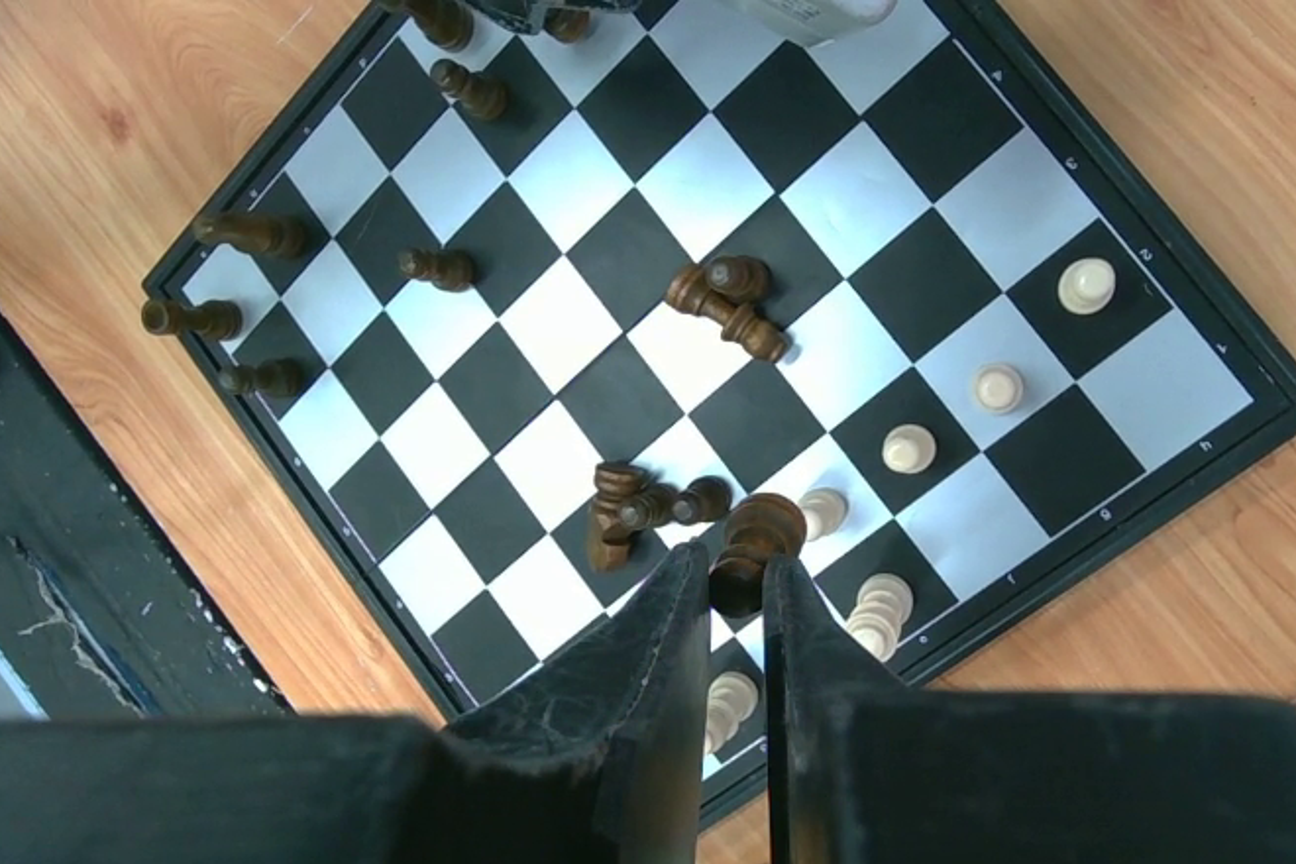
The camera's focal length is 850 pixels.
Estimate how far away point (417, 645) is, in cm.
33.6
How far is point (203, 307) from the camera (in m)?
0.33
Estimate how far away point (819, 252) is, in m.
0.28
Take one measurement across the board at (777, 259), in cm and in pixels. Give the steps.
Physical size ≈ 31.4 cm
Opposite edges: (344, 566), (1048, 69)
Size in pixels = √((1048 − 344)² + (566 − 69)²) = 862 px
